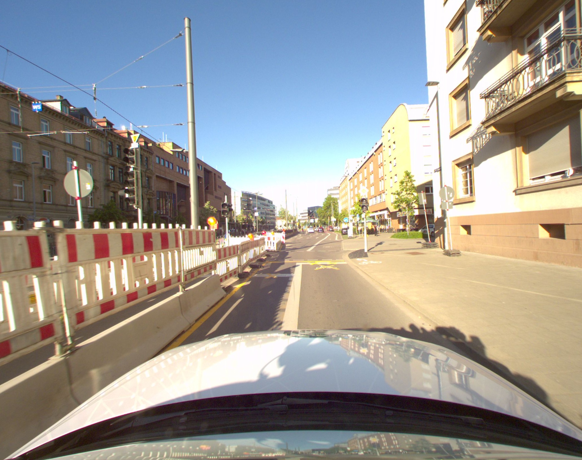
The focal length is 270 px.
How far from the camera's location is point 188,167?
10.8 m

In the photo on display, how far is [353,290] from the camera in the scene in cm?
650

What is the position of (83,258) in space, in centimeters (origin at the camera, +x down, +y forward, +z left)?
(27, 268, 197)

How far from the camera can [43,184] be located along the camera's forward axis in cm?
3104

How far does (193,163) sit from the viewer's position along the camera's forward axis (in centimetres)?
1090

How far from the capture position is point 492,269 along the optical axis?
730cm

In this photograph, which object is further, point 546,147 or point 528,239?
point 528,239

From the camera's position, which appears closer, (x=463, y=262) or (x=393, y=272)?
(x=393, y=272)

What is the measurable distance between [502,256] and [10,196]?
1555 inches

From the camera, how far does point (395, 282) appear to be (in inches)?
265

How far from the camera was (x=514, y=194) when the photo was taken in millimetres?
8903

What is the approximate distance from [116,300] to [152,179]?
55.3 m

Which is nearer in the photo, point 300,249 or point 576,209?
point 576,209

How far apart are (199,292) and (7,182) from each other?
3442 centimetres

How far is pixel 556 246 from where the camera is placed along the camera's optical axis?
740 cm

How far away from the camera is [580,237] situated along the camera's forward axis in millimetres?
6713

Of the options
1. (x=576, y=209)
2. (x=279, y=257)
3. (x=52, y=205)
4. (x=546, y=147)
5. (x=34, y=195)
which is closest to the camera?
(x=576, y=209)

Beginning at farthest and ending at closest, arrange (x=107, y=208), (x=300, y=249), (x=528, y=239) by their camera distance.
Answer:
(x=107, y=208)
(x=300, y=249)
(x=528, y=239)

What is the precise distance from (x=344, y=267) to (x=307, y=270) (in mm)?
1669

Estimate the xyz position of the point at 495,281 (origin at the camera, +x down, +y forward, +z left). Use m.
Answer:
(1.15, 6.03, -4.68)

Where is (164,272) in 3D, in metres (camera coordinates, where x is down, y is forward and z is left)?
(0.62, 4.08, 1.84)

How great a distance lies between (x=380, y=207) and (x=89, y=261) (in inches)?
2299

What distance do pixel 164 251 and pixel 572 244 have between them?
9.79 m
